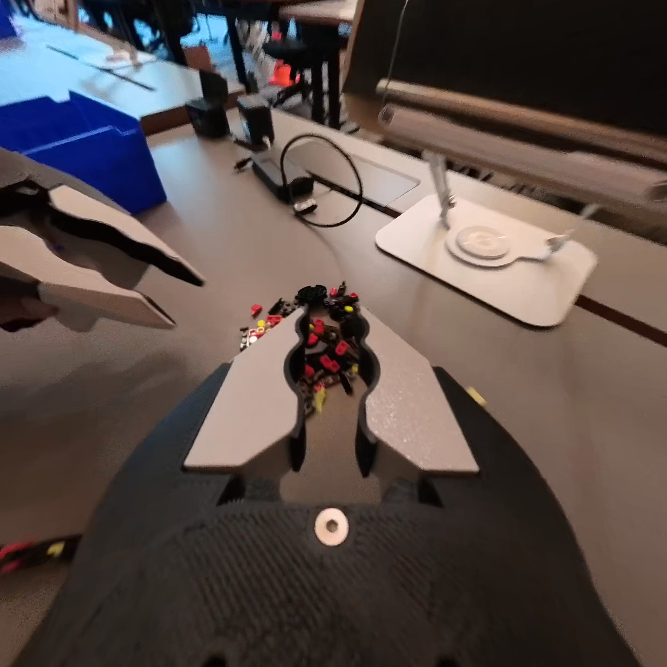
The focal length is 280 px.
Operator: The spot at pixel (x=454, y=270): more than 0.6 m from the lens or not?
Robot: No
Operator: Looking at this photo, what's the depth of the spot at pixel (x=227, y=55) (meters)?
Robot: That's 4.175 m.
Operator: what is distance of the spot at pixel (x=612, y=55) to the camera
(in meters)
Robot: Somewhere near 0.158 m.
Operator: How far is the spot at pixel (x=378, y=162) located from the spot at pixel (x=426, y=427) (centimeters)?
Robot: Around 54.0 cm.
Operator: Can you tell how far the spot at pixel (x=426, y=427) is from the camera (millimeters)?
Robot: I'd say 73 mm.
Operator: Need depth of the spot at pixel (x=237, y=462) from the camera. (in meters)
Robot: Close to 0.064 m.
